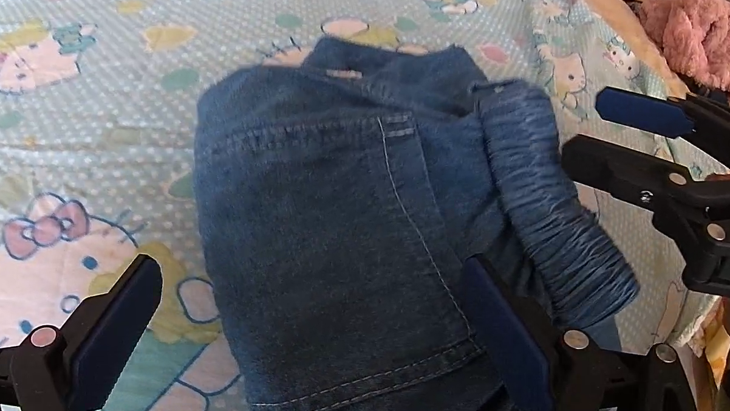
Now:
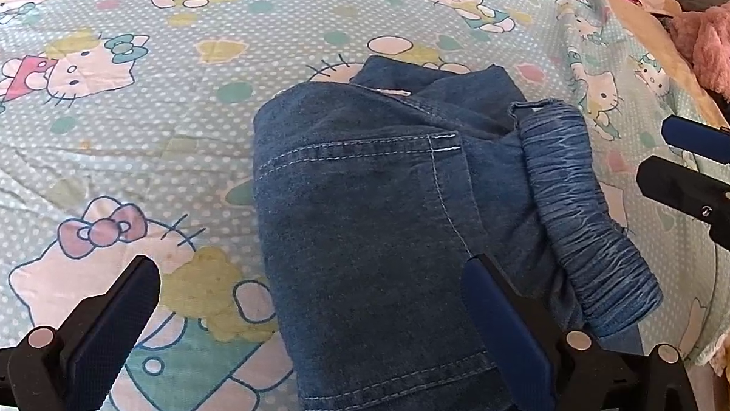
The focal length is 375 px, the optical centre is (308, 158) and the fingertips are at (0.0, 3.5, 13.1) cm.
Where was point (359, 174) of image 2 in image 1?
[304, 161]
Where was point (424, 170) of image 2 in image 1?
[374, 156]
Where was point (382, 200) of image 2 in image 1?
[329, 189]
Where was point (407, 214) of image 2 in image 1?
[357, 204]
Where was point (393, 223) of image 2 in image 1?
[341, 213]
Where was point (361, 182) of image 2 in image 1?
[306, 170]
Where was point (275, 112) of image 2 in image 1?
[216, 98]
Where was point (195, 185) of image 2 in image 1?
[137, 178]
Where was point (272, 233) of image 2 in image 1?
[211, 226]
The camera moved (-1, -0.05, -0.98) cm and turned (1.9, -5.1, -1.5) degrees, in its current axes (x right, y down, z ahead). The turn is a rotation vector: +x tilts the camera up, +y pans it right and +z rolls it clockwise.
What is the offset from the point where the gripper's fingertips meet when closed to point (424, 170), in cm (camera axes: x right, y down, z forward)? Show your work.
In image 1: (374, 156)
Lens distortion: too large to triangulate
Estimated depth ≈ 14.6 cm
Right of the camera ≈ 4.7 cm
Down from the camera ≈ 0.5 cm
Offset = (right, down, depth) - fingertips = (4.7, 0.5, 14.6) - (0.0, 3.5, 13.1) = (4.7, -3.0, 1.5) cm
Between the fingers? no
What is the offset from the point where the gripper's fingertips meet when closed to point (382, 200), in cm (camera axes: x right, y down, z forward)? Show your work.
In image 1: (329, 189)
Lens distortion: too large to triangulate
Estimated depth ≈ 14.1 cm
Right of the camera = (x - centre x) * depth / focal length = (382 - 308) * 14.1 / 375 = 2.8 cm
Down from the camera = (y - centre y) * depth / focal length = (200 - 158) * 14.1 / 375 = 1.6 cm
Offset = (right, down, depth) - fingertips = (2.8, 1.6, 14.1) - (0.0, 3.5, 13.1) = (2.8, -1.9, 1.0) cm
Between the fingers? maybe
